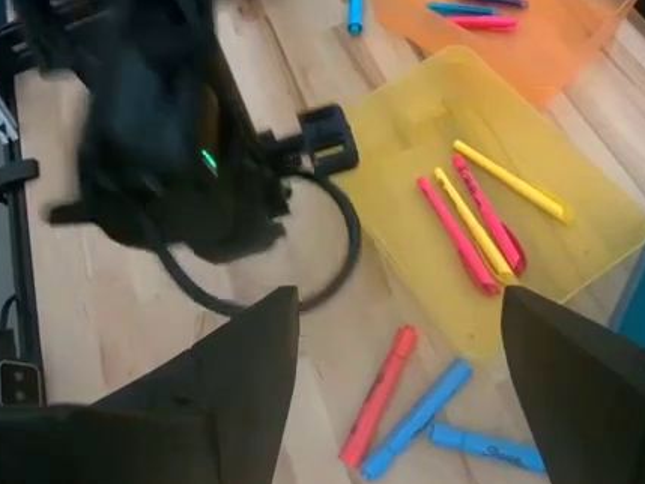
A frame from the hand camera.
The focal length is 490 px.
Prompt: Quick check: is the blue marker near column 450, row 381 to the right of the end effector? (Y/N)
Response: Y

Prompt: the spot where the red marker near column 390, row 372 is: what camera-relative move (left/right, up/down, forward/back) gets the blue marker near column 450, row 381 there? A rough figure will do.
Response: 0.05 metres to the left, 0.00 metres up and 0.01 metres forward

